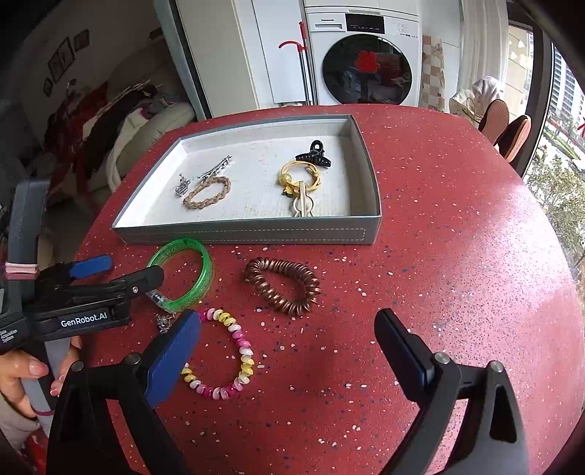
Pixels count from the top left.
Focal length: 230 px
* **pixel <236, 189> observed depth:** 10 inches
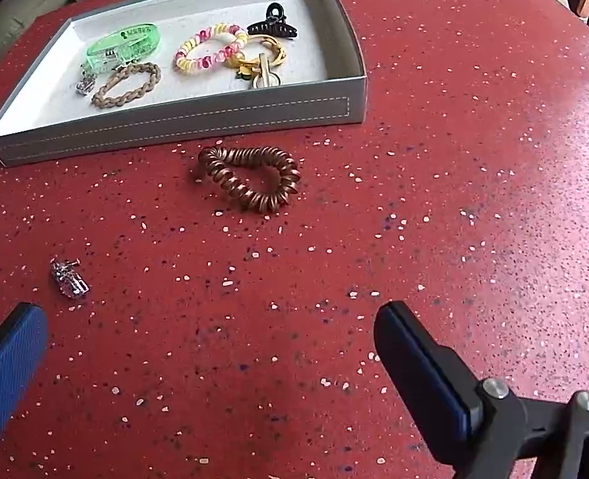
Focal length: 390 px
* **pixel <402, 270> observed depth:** 7 inches
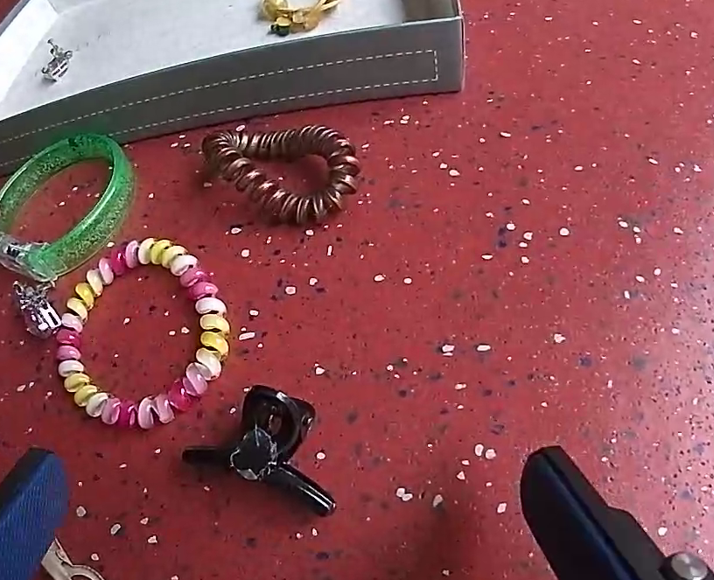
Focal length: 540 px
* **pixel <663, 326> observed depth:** 6 inches
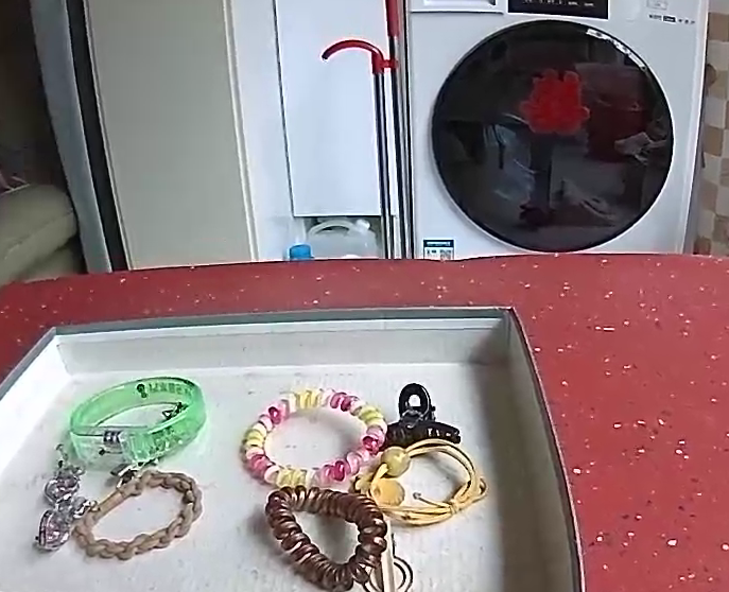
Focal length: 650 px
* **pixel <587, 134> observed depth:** 49 inches
